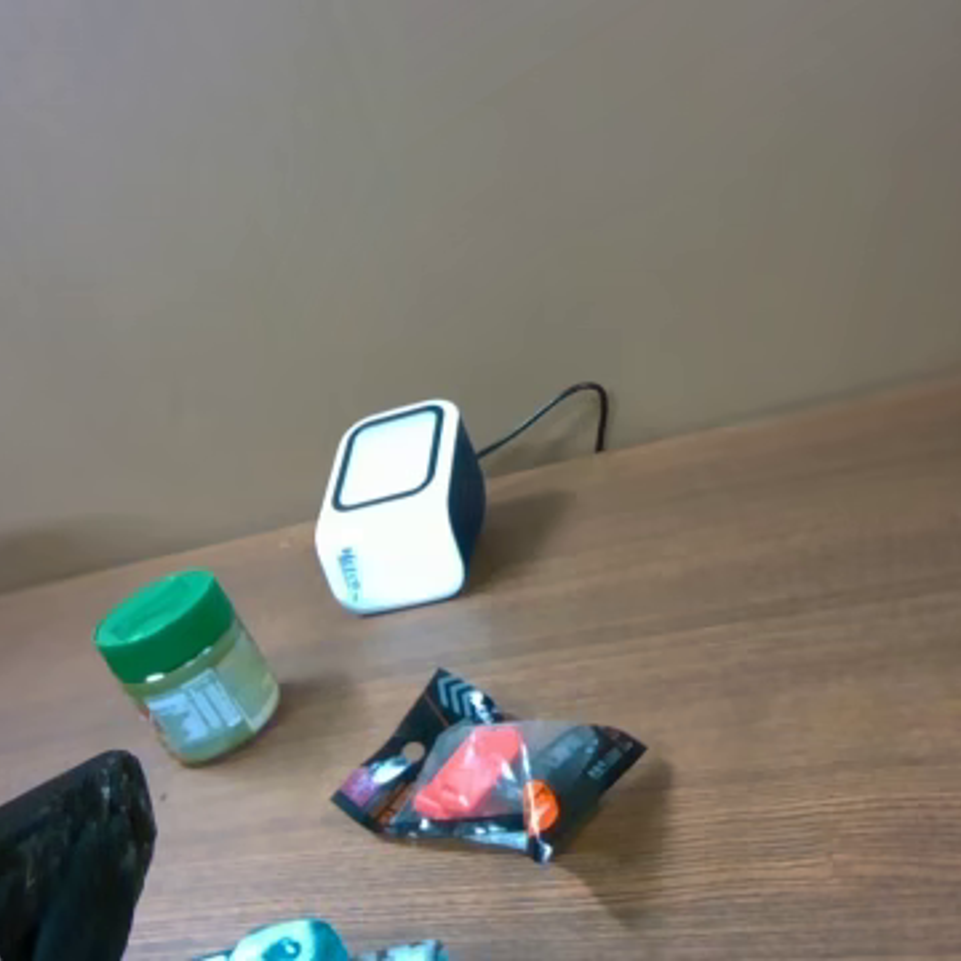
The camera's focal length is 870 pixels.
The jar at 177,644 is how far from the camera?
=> Looking through the camera, the jar at 177,644 is about 426 mm away.
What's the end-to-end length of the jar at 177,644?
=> The longest measurement of the jar at 177,644 is around 97 mm.
